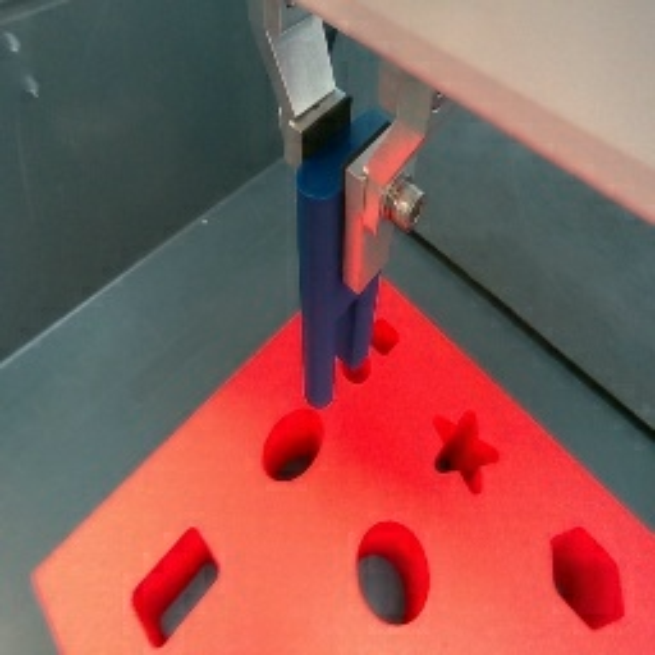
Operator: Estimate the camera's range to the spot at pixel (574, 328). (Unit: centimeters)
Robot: 30.2 cm
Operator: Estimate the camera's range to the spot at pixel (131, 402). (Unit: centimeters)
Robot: 27.8 cm
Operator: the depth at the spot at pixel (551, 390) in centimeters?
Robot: 30.2 cm
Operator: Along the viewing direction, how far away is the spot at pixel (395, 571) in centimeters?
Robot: 23.4 cm
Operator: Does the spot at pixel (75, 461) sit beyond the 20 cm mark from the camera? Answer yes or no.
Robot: Yes
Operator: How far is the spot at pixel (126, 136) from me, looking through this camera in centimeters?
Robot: 30.2 cm
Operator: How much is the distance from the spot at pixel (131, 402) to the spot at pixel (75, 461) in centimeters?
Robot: 4.3 cm
